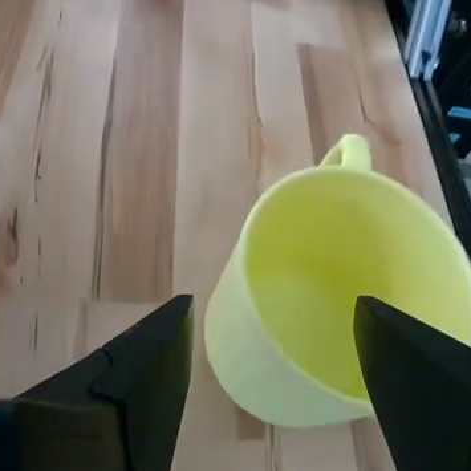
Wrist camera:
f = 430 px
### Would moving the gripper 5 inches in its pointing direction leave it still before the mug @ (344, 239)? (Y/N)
N

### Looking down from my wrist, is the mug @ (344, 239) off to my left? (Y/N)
N

